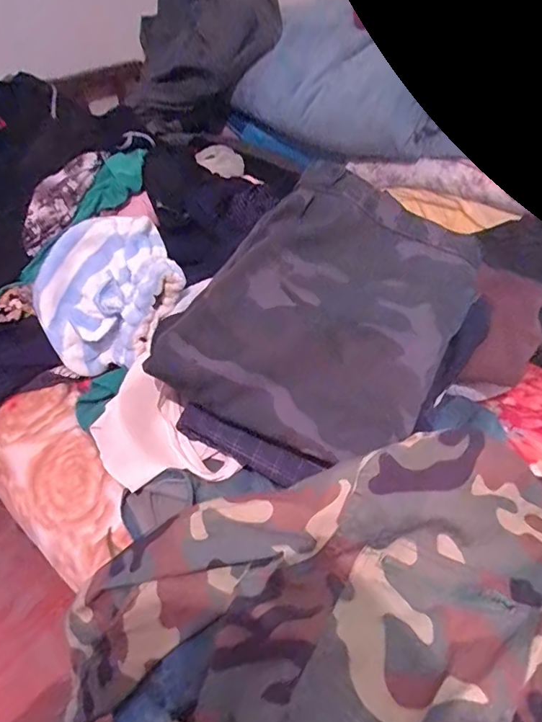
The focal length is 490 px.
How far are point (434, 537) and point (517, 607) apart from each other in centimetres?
7.9

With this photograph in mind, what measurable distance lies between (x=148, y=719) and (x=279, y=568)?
185 mm

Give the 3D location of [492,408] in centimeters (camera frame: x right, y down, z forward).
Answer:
(31.1, 6.6, 69.3)

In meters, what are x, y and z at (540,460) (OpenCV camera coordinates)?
(0.340, 0.125, 0.625)

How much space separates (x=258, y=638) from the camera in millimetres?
387

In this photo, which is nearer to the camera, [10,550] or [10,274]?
[10,274]

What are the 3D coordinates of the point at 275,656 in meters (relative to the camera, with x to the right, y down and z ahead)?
(0.003, 0.227, 0.377)

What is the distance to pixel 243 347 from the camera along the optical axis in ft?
1.64

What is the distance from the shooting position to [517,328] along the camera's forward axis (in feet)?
2.03

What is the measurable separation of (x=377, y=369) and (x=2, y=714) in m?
1.06

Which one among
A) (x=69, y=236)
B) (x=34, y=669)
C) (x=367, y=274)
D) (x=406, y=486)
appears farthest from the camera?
(x=34, y=669)

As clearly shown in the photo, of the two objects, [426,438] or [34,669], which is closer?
[426,438]

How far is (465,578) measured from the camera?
0.43 metres

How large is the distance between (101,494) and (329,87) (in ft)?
2.89

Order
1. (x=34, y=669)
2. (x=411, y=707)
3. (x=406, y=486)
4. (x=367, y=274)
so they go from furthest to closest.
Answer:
(x=34, y=669)
(x=367, y=274)
(x=406, y=486)
(x=411, y=707)

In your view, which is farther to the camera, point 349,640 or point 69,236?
point 69,236

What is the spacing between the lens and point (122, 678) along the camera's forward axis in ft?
1.46

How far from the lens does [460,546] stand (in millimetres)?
445

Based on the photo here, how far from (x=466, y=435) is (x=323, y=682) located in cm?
22.9

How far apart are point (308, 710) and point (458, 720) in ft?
0.33

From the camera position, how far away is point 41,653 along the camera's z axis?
1.04m

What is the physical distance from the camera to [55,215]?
29.36 inches

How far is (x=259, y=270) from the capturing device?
0.54 m
